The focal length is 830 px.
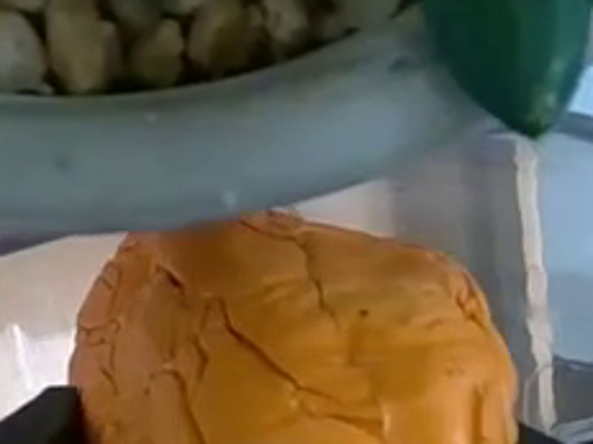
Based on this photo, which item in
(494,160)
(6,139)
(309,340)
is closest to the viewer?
(6,139)

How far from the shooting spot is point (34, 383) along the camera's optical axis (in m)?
0.178

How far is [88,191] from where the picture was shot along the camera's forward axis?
2.15 inches

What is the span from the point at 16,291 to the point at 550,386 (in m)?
0.130

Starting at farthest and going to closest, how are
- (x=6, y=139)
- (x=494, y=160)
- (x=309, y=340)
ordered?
(x=494, y=160), (x=309, y=340), (x=6, y=139)

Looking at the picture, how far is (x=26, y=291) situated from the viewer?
0.175 m

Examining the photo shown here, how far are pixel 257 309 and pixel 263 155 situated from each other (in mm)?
25

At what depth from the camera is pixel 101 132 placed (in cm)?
5.5

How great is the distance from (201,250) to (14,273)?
0.101 meters

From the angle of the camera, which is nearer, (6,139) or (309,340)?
(6,139)

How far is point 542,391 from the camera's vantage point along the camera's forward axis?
212mm

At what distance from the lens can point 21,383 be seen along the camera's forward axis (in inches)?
6.99

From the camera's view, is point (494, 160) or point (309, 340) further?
point (494, 160)

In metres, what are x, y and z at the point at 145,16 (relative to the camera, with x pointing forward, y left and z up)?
(0.061, 0.011, 0.015)

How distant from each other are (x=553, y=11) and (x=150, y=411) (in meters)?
0.049

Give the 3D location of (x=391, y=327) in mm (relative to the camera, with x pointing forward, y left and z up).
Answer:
(80, -9, -10)

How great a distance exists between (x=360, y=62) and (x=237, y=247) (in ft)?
0.099

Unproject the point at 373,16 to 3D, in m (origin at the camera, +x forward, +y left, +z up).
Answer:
(0.064, -0.005, 0.015)

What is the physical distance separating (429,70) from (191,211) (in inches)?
0.77

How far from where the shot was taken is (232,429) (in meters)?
0.073

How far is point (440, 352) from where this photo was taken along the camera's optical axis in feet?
0.261

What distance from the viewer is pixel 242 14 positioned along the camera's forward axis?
6.2 centimetres
